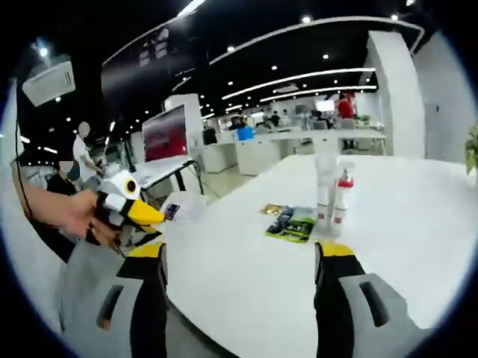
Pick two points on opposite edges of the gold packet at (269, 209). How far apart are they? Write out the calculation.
Real size: about 6.1 cm
Edges: (263, 208), (281, 211)
Apparent size = sqrt((281 - 263)^2 + (211 - 208)^2) = 18 px
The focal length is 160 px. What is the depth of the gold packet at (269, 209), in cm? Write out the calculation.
Depth = focal length * real size / apparent size = 160 * 6.1 / 18 = 54.2 cm
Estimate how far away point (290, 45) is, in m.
2.409
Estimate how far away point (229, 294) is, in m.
0.231
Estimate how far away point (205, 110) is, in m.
5.230
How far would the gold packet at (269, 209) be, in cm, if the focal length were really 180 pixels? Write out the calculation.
Depth = focal length * real size / apparent size = 180 * 6.1 / 18 = 61.0 cm
